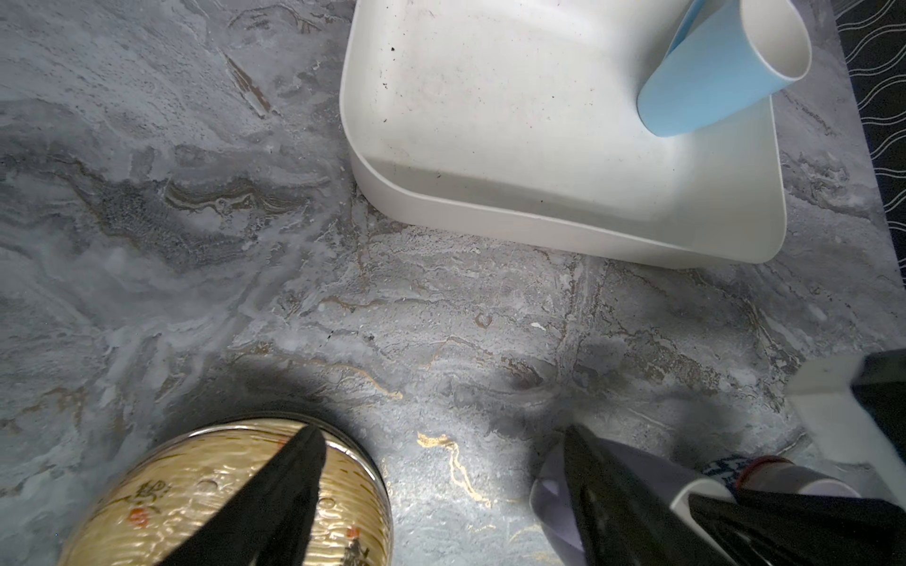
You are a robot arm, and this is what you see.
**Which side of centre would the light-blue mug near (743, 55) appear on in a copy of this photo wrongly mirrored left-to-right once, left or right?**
left

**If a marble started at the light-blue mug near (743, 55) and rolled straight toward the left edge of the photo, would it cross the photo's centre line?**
yes

